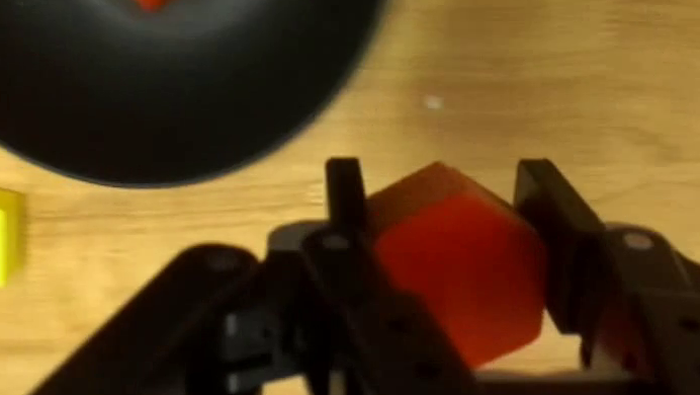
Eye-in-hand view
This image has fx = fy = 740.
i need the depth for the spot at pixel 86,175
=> About 23.8 cm
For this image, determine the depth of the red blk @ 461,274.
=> About 14.2 cm
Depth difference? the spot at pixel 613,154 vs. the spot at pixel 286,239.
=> About 15.4 cm
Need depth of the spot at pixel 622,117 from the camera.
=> About 28.5 cm
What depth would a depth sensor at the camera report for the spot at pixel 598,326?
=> About 12.8 cm
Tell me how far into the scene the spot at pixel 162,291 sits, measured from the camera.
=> About 11.0 cm
